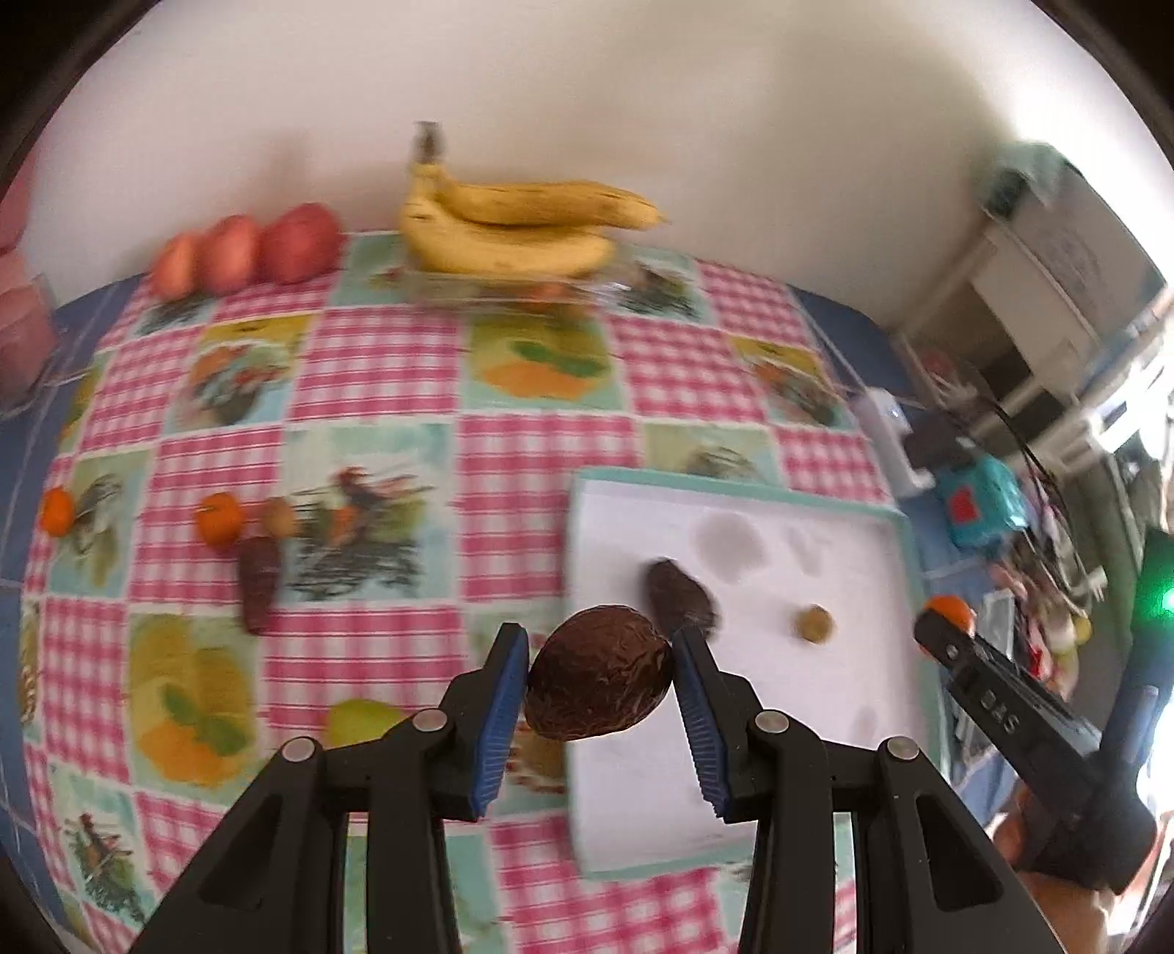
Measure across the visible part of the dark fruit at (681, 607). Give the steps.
Actual size ~ 5.8 cm
Endpoints: (644, 565), (709, 640)
Size in the image = sqrt((709 - 644)**2 + (640 - 565)**2) = 99 px
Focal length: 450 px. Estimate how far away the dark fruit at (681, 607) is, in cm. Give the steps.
Depth = focal length * actual size / size in the image = 450 * 5.8 / 99 = 26.4 cm
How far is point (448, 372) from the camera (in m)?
0.30
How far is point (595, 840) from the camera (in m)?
0.20
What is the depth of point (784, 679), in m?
0.27
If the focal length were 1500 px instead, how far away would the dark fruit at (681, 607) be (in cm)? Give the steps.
Depth = focal length * actual size / size in the image = 1500 * 5.8 / 99 = 87.9 cm
